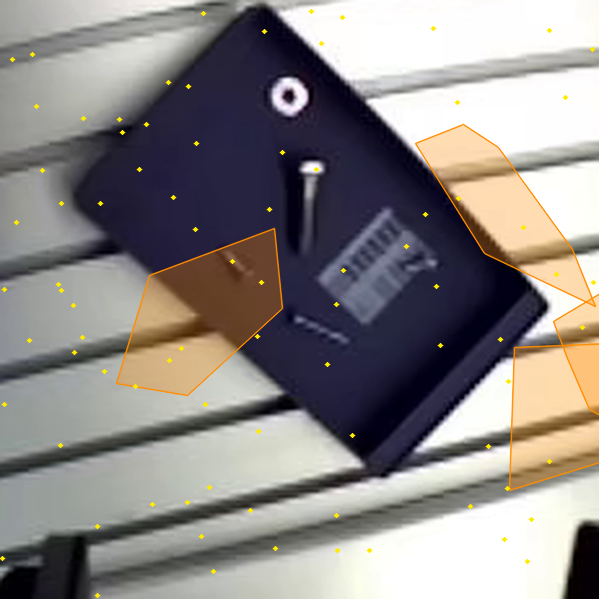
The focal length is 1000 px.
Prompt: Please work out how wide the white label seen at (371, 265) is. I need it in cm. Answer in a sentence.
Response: From the image, the width of the white label seen at (371, 265) is estimated at 5.1 cm.

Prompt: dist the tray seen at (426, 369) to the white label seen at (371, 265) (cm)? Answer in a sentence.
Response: Between the tray seen at (426, 369) and the white label seen at (371, 265), the distance is 6.4 cm.

